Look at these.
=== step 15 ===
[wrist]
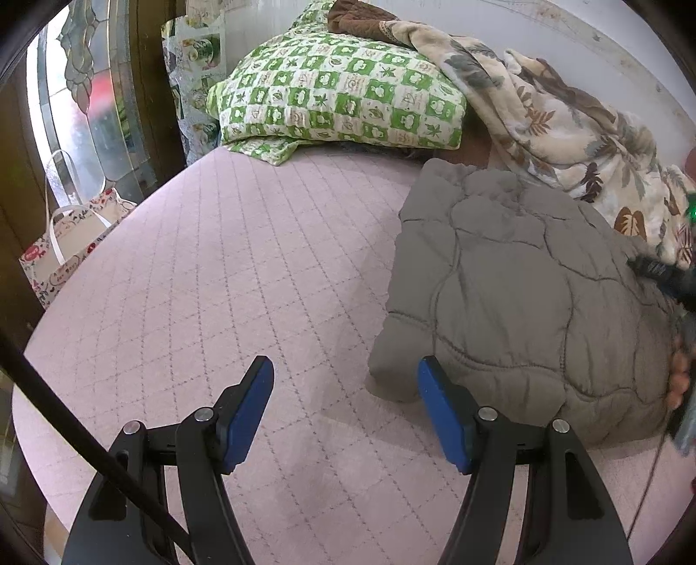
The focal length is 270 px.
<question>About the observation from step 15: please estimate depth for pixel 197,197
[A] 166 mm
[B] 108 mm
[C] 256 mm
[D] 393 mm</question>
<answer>[D] 393 mm</answer>
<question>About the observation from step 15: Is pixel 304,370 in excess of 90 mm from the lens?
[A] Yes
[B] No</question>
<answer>[A] Yes</answer>
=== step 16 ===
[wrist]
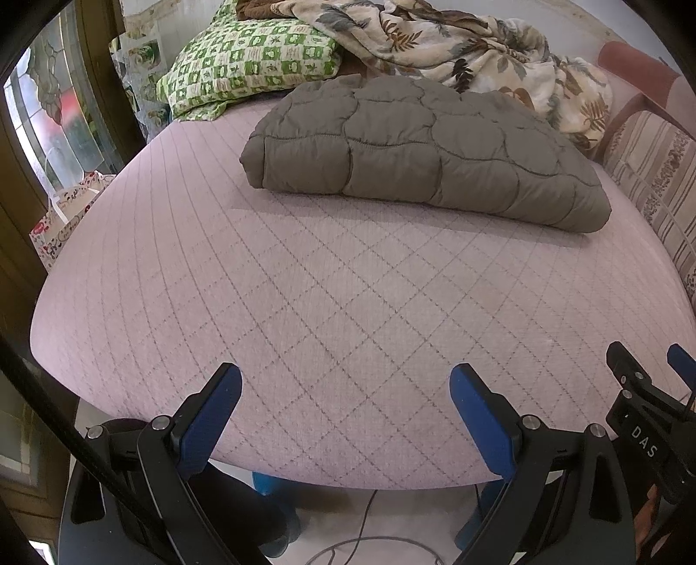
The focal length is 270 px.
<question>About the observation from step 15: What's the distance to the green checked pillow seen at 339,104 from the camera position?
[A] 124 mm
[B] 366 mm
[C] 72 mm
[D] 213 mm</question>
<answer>[B] 366 mm</answer>
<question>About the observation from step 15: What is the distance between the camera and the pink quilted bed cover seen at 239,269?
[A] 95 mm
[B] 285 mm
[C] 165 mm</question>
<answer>[B] 285 mm</answer>
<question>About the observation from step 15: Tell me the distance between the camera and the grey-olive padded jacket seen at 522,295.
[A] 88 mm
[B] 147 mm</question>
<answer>[B] 147 mm</answer>
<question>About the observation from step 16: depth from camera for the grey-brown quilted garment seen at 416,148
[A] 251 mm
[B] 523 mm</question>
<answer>[A] 251 mm</answer>
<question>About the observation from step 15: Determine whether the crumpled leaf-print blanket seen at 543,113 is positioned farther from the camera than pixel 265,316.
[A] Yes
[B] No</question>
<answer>[A] Yes</answer>
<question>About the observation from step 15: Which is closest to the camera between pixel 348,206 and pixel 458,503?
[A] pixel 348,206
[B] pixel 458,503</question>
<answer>[B] pixel 458,503</answer>
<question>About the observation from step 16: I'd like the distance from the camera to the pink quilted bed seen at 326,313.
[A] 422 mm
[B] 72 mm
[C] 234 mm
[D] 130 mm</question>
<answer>[C] 234 mm</answer>
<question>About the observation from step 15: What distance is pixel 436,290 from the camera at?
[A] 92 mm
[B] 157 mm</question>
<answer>[B] 157 mm</answer>
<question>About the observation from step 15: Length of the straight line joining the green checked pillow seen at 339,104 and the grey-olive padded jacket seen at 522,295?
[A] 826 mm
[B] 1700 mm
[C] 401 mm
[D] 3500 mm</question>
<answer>[C] 401 mm</answer>
